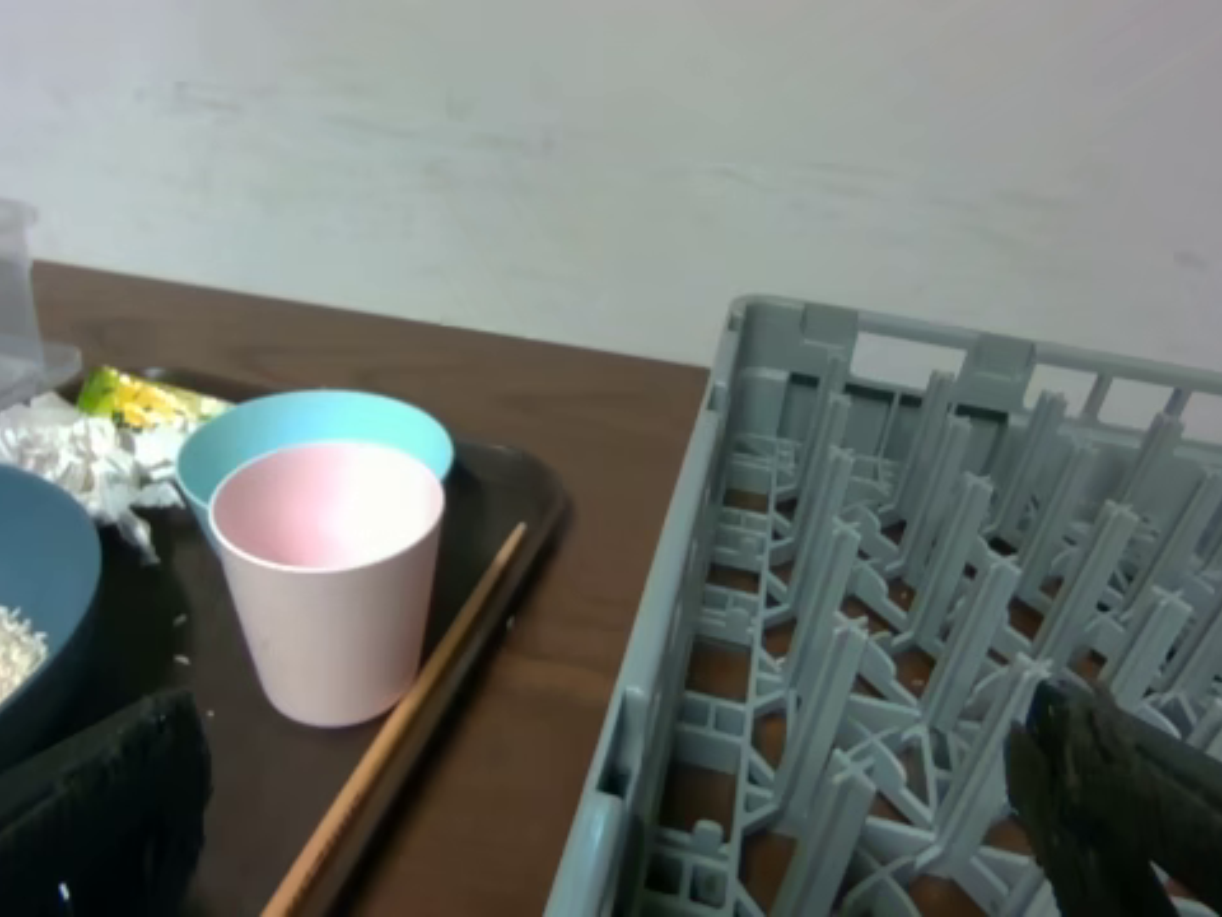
- 3D distance between the cup located at column 329, row 508 and the brown serving tray located at column 283, row 762: 9 cm
- the cup located at column 329, row 508 grip opening: 6 cm
- longest side of the cup located at column 329, row 508: 10 cm
- nearest pick (the white tissue, the cup located at column 329, row 508): the cup
- the brown serving tray distance to camera: 28 cm
